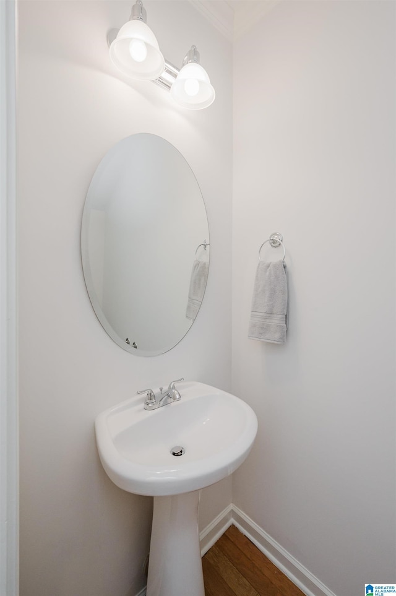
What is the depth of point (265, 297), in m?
1.175
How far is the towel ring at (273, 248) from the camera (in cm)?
122.6
